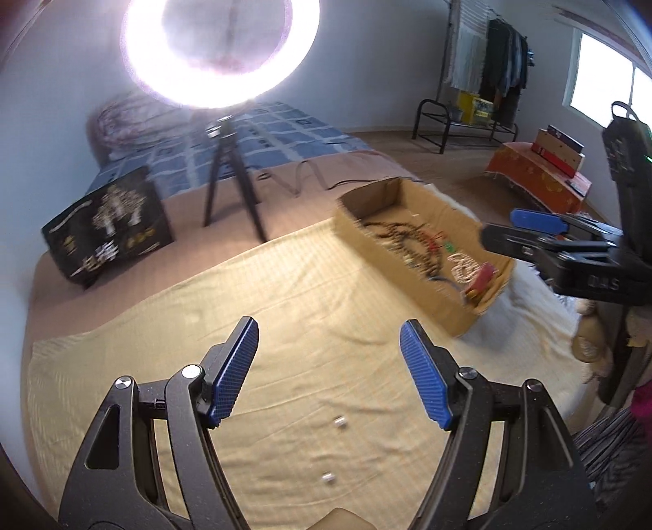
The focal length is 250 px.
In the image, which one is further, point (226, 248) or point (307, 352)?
point (226, 248)

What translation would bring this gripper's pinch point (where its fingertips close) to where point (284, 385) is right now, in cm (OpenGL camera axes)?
(-4.4, -9.9, -10.5)

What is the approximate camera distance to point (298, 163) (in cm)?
60.0

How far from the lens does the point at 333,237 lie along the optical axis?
0.401 metres

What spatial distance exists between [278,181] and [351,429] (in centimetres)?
48.7

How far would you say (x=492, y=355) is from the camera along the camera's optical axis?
0.852ft

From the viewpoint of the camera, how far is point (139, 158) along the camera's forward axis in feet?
2.340

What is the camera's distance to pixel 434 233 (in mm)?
420

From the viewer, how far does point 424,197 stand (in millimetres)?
418

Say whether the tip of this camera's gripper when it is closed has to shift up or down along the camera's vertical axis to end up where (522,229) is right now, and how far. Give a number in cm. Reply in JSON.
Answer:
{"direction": "up", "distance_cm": 5.2}

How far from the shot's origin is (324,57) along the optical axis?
1.316m

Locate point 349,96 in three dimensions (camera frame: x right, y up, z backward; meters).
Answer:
(0.169, 1.208, -1.612)

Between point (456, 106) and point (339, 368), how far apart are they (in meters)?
2.262

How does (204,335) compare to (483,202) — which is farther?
(483,202)

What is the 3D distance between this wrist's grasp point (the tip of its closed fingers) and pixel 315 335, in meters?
0.161

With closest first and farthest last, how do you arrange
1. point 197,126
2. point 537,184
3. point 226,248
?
point 226,248, point 197,126, point 537,184

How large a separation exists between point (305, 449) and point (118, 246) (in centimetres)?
39.0

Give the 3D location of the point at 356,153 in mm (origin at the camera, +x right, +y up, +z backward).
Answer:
(85, 295, -669)

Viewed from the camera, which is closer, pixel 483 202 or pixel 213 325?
pixel 213 325

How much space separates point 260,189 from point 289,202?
0.086 m

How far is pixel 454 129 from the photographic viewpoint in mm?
2083

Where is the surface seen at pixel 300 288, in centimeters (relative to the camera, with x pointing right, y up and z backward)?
(-3.5, -4.1, -32.8)

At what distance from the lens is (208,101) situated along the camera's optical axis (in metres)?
0.248

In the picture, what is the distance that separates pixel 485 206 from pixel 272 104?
4.460 ft

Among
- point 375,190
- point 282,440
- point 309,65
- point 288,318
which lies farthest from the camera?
point 309,65

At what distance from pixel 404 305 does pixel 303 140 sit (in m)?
0.669

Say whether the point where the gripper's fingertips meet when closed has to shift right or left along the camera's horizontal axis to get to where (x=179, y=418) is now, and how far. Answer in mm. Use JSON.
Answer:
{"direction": "left", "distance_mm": 41}
